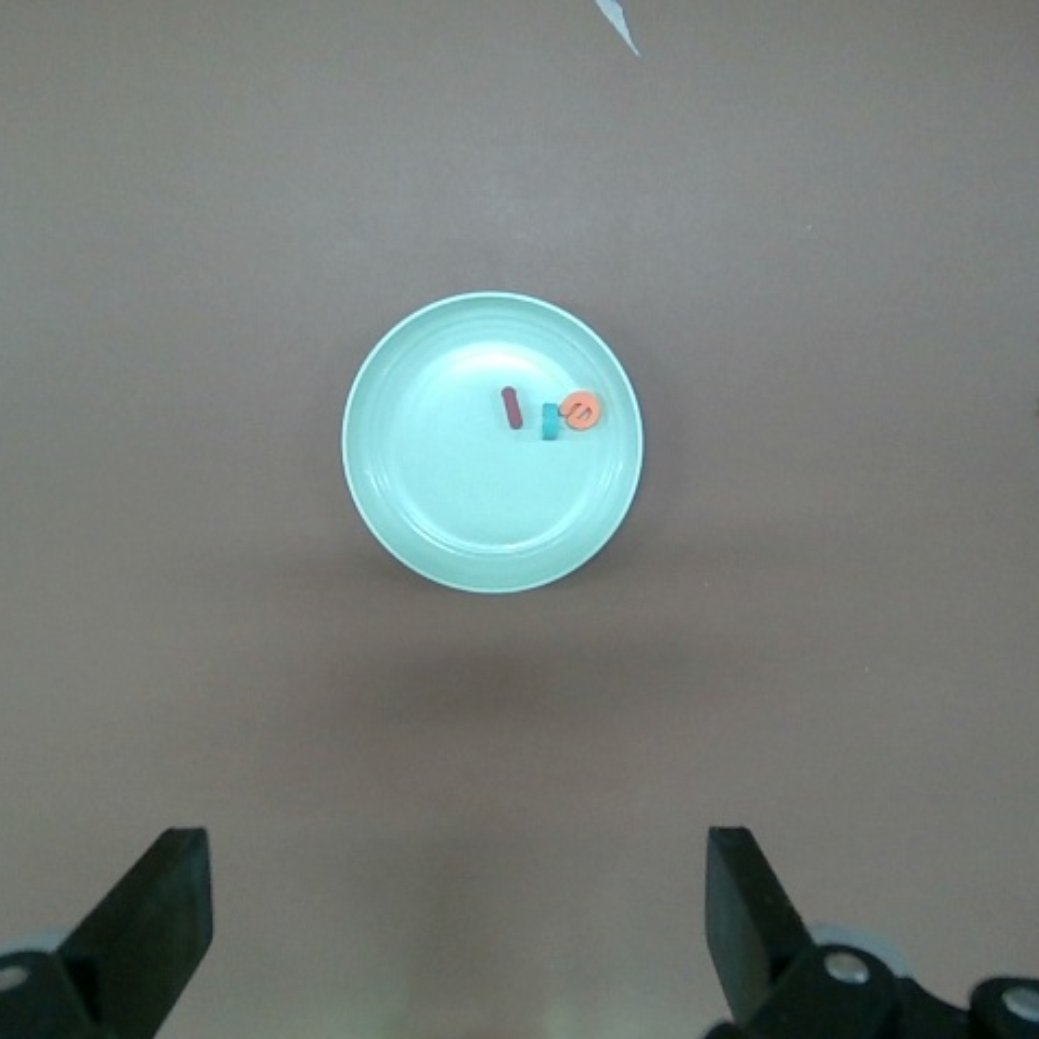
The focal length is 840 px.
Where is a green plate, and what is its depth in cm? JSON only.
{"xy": [495, 508], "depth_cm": 57.7}
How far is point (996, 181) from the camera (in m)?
0.540
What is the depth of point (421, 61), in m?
0.529
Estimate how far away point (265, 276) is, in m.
0.555
